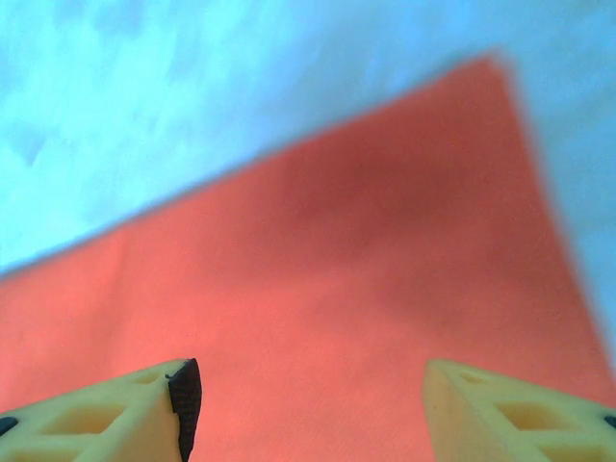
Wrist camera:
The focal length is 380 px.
The orange cloth at column 327, row 279: still ahead of the fingertips after they advance 3.3 cm in the direction they face? Yes or no? Yes.
